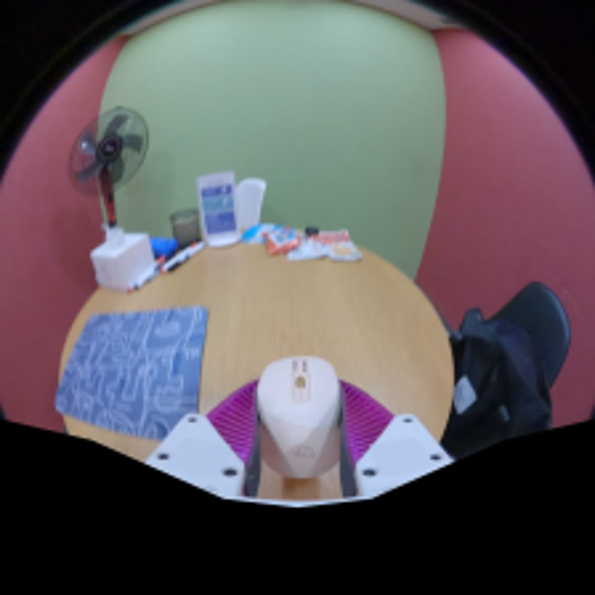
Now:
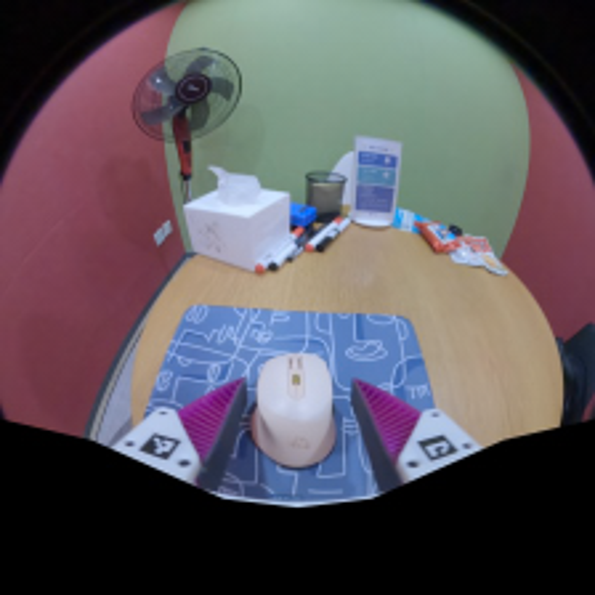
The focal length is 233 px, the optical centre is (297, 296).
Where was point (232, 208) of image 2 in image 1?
[110, 252]
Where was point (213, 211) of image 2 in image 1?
[101, 255]
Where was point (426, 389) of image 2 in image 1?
[198, 353]
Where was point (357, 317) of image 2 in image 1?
[170, 310]
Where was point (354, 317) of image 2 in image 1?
[168, 311]
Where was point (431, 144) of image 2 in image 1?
[326, 155]
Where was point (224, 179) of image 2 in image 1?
[107, 233]
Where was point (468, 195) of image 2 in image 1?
[373, 195]
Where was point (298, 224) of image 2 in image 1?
[161, 254]
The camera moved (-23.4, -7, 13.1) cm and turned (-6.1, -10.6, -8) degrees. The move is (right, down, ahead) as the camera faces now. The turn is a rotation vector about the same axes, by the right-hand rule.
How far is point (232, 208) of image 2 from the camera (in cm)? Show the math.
Same point in image 1: (110, 252)
Lens distortion: too large to triangulate
Estimated depth ≈ 31.9 cm
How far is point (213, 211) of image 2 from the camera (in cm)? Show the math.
Same point in image 1: (101, 255)
Lens distortion: too large to triangulate
Estimated depth ≈ 31.9 cm
